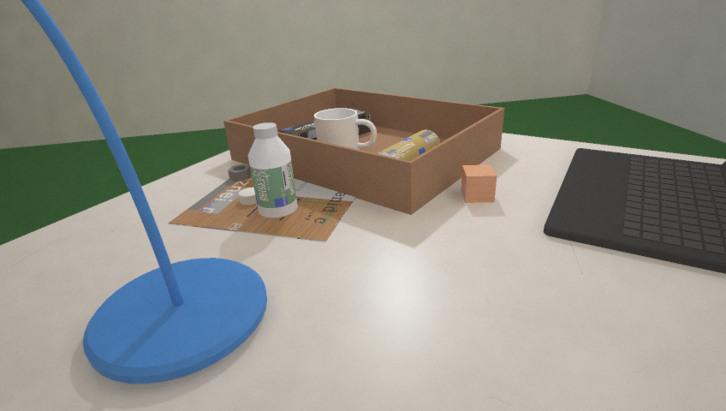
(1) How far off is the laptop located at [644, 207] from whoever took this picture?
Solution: around 53.5cm
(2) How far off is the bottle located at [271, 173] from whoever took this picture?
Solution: around 55.9cm
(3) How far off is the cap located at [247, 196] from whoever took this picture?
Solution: around 62.2cm
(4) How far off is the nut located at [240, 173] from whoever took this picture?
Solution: around 70.3cm
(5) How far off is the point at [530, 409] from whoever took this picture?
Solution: around 30.9cm
